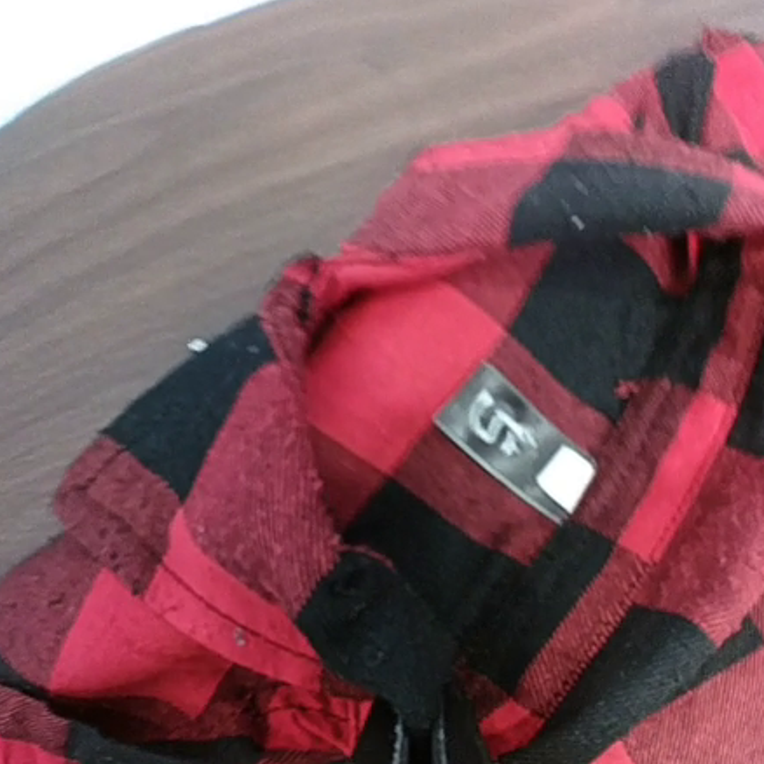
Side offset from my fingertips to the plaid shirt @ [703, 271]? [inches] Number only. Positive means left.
-2.7
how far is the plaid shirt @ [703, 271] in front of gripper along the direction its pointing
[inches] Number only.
2.8
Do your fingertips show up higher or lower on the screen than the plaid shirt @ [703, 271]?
lower
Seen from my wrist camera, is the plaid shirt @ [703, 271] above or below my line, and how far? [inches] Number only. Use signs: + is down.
-2.5
